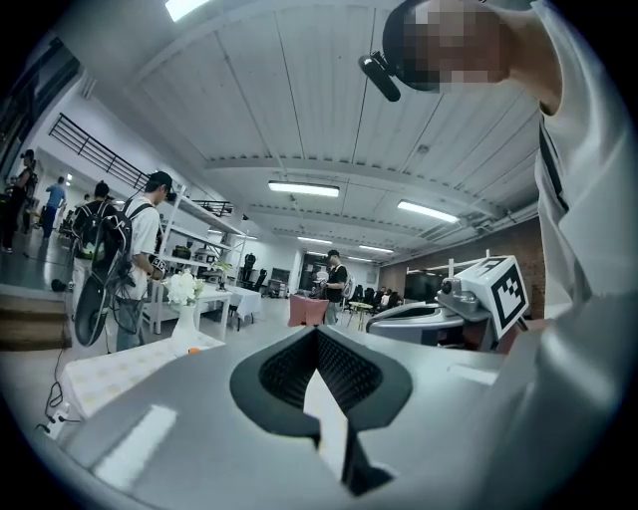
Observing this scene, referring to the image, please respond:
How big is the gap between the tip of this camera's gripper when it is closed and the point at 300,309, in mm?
2410

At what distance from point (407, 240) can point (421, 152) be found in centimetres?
318.1

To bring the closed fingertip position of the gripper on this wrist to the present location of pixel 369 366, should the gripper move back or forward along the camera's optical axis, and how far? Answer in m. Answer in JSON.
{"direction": "back", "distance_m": 0.051}

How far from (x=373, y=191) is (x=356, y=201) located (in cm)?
53.3

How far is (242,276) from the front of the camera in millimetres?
4298

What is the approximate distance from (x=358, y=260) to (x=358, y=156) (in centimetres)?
340.0

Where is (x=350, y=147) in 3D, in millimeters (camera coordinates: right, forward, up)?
(488, 1785, 1424)

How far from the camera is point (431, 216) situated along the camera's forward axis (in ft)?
9.578

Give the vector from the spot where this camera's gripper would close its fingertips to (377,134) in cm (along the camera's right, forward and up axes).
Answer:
(75.7, 137.6, 148.7)

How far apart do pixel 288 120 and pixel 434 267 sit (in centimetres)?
454.0

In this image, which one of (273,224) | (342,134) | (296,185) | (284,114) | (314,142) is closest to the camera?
(284,114)

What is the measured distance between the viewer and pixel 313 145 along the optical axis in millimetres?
1863

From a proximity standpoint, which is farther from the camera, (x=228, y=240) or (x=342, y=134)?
(x=228, y=240)

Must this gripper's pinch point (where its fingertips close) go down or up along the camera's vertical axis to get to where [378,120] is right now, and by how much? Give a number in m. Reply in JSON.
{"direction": "up", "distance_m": 1.533}

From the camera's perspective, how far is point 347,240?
4.744 metres

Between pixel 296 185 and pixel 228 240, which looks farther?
pixel 228 240

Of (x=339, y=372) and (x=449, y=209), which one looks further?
(x=449, y=209)

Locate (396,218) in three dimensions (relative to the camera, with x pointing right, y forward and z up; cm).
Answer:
(203.3, 343.7, 83.6)

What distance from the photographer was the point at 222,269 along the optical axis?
2725mm

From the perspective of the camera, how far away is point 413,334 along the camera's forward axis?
128mm

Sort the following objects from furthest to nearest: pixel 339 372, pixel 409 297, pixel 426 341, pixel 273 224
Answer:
pixel 273 224 → pixel 409 297 → pixel 426 341 → pixel 339 372

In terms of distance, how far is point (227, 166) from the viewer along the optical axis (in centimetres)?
222.2

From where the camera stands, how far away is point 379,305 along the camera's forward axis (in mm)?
4301

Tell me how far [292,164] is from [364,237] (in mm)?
3258

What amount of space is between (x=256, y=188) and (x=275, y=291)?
307.8 cm

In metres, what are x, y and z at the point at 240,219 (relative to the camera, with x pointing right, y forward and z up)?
(-2.022, 3.841, 0.892)

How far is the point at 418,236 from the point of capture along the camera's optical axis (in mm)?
3701
